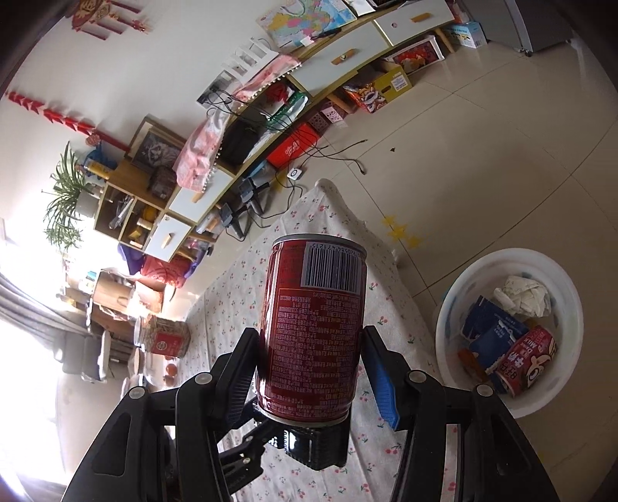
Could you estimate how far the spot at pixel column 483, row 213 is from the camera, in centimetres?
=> Looks like 49.4 centimetres.
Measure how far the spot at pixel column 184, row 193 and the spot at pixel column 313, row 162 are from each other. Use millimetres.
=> Close to 682 millimetres.
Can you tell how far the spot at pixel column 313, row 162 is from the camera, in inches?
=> Around 41.2 inches.
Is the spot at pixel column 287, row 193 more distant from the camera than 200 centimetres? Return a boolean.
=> false
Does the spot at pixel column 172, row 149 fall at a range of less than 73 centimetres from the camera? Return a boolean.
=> false
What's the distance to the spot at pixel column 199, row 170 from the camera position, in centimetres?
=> Approximately 98.9 centimetres.
